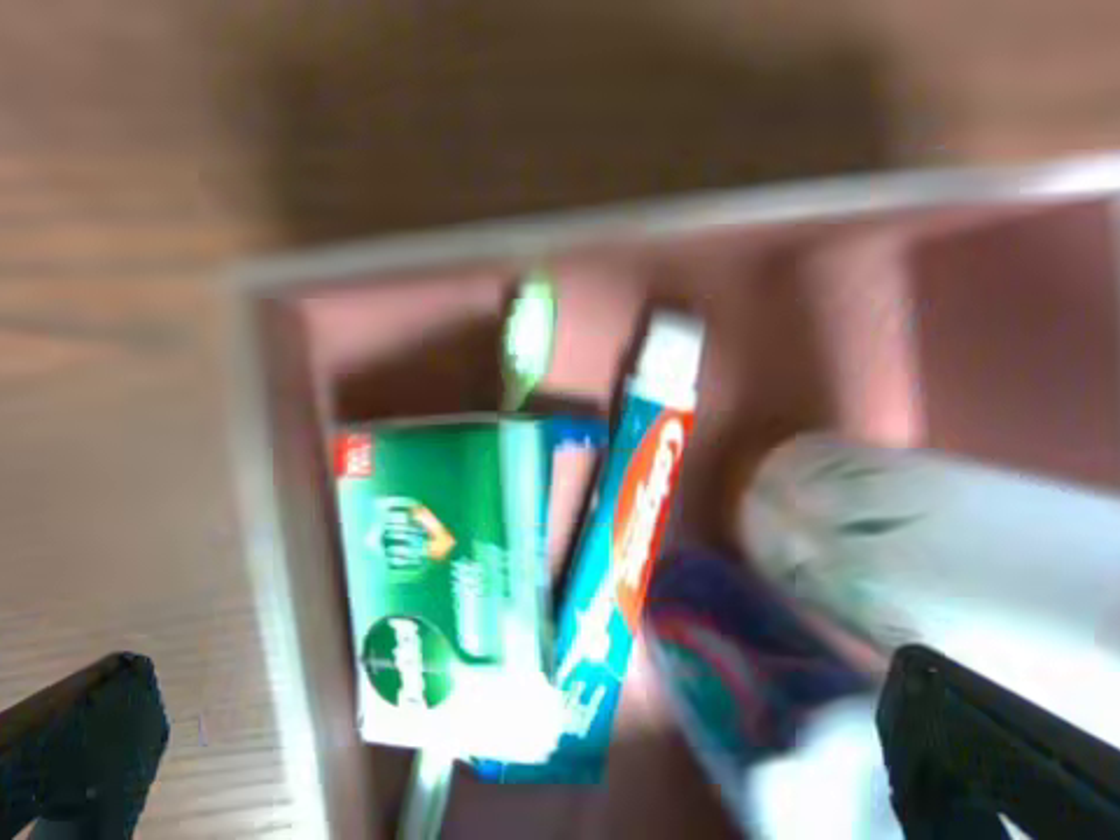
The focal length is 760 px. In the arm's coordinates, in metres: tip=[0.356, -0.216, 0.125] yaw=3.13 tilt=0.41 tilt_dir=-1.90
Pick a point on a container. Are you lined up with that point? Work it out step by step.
Container: pixel (976, 313)
Spot straight below the gripper: (439, 503)
Gap right in the picture ~ 0.157 m
Gap up in the picture ~ 0.058 m
Picture right, in the arm's axes = (cos(yaw), sin(yaw)) = (cos(3.13), sin(3.13)) = (-1.000, 0.012)
Picture up, in the arm's axes = (-sin(yaw), cos(yaw)) = (-0.012, -1.000)
Move = gap right * picture right + gap up * picture up = 0.157 * (-1.000, 0.012) + 0.058 * (-0.012, -1.000) = (-0.158, -0.056) m
New position = tip + move = (0.356, -0.216) + (-0.158, -0.056) = (0.198, -0.272) m
Distance to move = sqrt((-0.158)**2 + (-0.056)**2) = 0.168 m
Lined up (within 0.02 m)? 0.168 >= 0.02, so no
